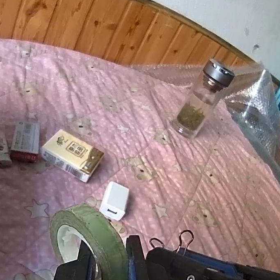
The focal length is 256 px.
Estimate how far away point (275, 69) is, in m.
0.837
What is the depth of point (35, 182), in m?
0.312
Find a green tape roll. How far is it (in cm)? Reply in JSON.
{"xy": [110, 248], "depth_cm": 10.3}
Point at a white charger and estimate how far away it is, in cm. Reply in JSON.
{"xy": [114, 207], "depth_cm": 31.2}
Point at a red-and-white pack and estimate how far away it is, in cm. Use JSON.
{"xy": [25, 143], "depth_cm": 32.9}
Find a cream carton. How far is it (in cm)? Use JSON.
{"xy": [72, 155], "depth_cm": 33.5}
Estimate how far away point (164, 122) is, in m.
0.575
